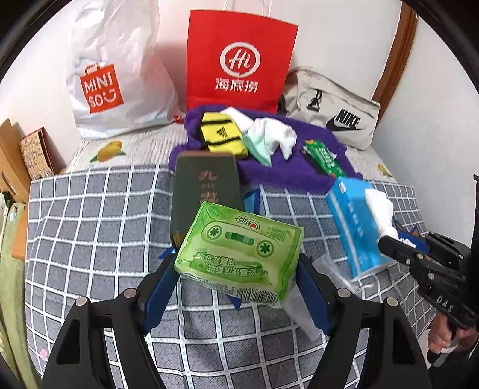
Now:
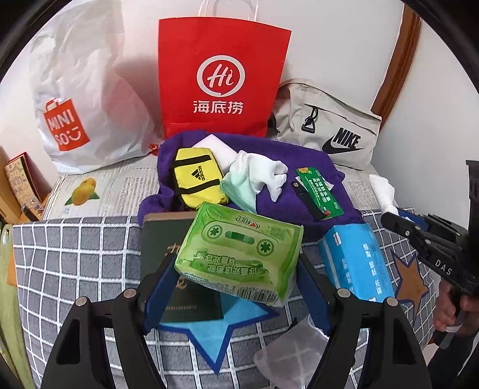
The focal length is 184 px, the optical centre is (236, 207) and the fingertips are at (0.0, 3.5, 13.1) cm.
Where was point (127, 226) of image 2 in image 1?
[156, 170]
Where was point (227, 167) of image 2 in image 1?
[245, 130]
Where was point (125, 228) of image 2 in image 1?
[154, 173]
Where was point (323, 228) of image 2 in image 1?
[329, 181]
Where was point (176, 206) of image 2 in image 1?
[206, 151]
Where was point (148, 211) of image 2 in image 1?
[181, 151]
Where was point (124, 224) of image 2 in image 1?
[152, 169]
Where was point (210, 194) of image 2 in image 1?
[232, 146]
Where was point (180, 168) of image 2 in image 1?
[206, 127]
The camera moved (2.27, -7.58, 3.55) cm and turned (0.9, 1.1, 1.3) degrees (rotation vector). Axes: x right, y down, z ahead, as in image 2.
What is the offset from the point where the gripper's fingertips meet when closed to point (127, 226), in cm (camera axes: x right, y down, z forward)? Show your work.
Match in image 1: (156, 170)
Lens distortion: too large to triangulate
Estimated depth ≈ 22.6 cm
Right of the camera ≈ -15.3 cm
Down from the camera ≈ 2.5 cm
Offset = (right, down, depth) - fingertips = (-15.3, 2.5, 22.6) - (0.0, 3.5, 13.1) = (-15.3, -1.0, 9.5) cm
Between the fingers? no
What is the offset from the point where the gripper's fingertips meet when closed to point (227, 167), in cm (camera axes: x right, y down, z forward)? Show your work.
Match in image 1: (245, 130)
Lens distortion: too large to triangulate
Estimated depth ≈ 29.8 cm
Right of the camera ≈ -1.4 cm
Down from the camera ≈ -6.7 cm
Offset = (right, down, depth) - fingertips = (-1.4, -6.7, 29.8) - (0.0, 3.5, 13.1) = (-1.4, -10.2, 16.7) cm
Between the fingers? no
